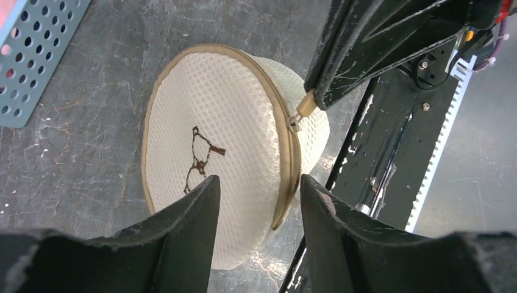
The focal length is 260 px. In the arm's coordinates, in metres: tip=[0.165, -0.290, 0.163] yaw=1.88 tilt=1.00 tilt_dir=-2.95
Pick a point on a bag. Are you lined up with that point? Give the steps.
Bag: pixel (223, 130)
Going straight down, the gripper lands at: (259, 180)
Gap right in the picture: about -0.020 m
Gap up in the picture: about 0.030 m
Picture right, in the arm's axes = (cos(yaw), sin(yaw)) = (cos(1.88), sin(1.88)) = (-0.304, 0.953)
Picture up, in the arm's axes = (-sin(yaw), cos(yaw)) = (-0.953, -0.304)
Move = gap right * picture right + gap up * picture up = -0.020 * (-0.304, 0.953) + 0.030 * (-0.953, -0.304) = (-0.023, -0.028) m
New position = tip + move = (0.165, -0.290) + (-0.023, -0.028) = (0.142, -0.318) m
Distance to move = sqrt((-0.023)^2 + (-0.028)^2) = 0.036 m
Lined up (within 0.02 m)? 0.036 >= 0.02, so no
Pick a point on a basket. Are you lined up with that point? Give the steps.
Basket: pixel (38, 28)
Going straight down, the gripper lands at: (259, 180)
Gap right in the picture: about -0.173 m
Gap up in the picture: about 0.127 m
Picture right, in the arm's axes = (cos(yaw), sin(yaw)) = (cos(1.88), sin(1.88)) = (-0.304, 0.953)
Picture up, in the arm's axes = (-sin(yaw), cos(yaw)) = (-0.953, -0.304)
Move = gap right * picture right + gap up * picture up = -0.173 * (-0.304, 0.953) + 0.127 * (-0.953, -0.304) = (-0.068, -0.203) m
New position = tip + move = (0.165, -0.290) + (-0.068, -0.203) = (0.097, -0.493) m
Distance to move = sqrt((-0.068)^2 + (-0.203)^2) = 0.214 m
Lined up (within 0.02 m)? 0.214 >= 0.02, so no
